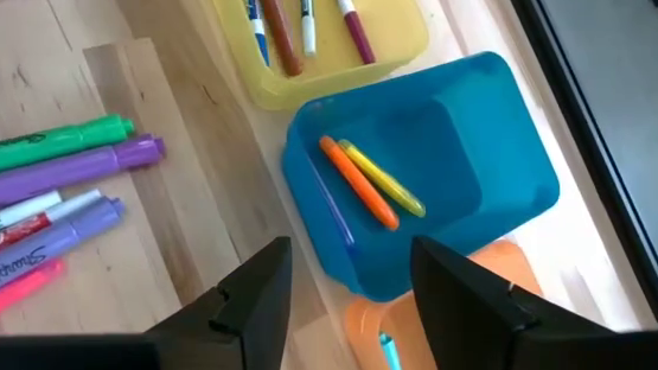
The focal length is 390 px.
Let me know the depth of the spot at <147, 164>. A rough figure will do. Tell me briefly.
Close to 25 centimetres.
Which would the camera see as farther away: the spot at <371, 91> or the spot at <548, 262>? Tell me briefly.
I'd go with the spot at <548, 262>.
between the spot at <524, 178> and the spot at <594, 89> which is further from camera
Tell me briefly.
The spot at <594, 89> sits farther back.
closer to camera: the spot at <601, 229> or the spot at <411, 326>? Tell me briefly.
I'd say the spot at <411, 326>.
